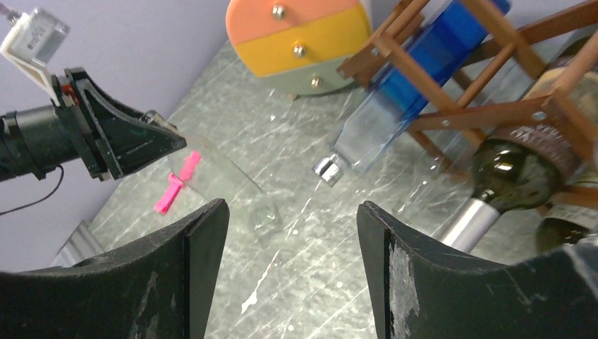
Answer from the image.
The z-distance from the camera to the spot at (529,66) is 32.8 centimetres.
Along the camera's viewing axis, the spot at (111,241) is 68.6 centimetres out.
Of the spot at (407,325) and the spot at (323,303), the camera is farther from the spot at (323,303).
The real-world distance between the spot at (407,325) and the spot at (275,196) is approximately 48.5 centimetres.
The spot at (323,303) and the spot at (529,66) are 39.0 centimetres apart.
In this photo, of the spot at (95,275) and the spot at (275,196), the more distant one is the spot at (275,196).
